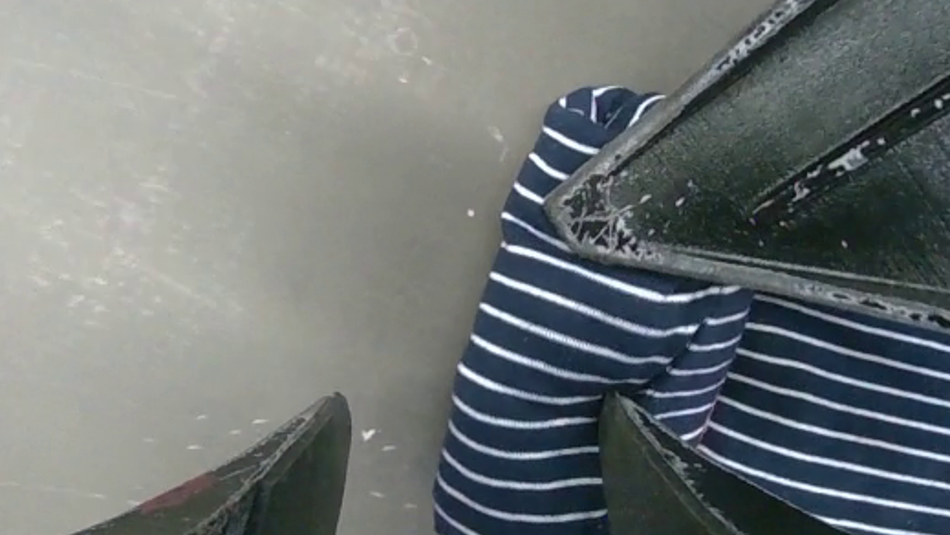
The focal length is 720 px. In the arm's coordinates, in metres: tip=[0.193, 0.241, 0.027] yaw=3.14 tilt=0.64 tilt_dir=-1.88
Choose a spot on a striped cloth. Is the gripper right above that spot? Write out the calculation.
Striped cloth: pixel (919, 438)
Where the gripper would land: (472, 413)
Error right in the picture ≈ 0.107 m
Error up in the picture ≈ -0.014 m
Picture right, in the arm's axes = (cos(yaw), sin(yaw)) = (cos(3.14), sin(3.14)) = (-1.000, 0.002)
Picture up, in the arm's axes = (-sin(yaw), cos(yaw)) = (-0.002, -1.000)
Move = error right × picture right + error up × picture up = 0.107 × (-1.000, 0.002) + (-0.014) × (-0.002, -1.000) = (-0.107, 0.014) m
New position = tip + move = (0.193, 0.241) + (-0.107, 0.014) = (0.086, 0.255) m
Distance to move = √((-0.107)² + 0.014²) = 0.108 m
Lined up (within 0.02 m)? 0.108 ≥ 0.02, so no
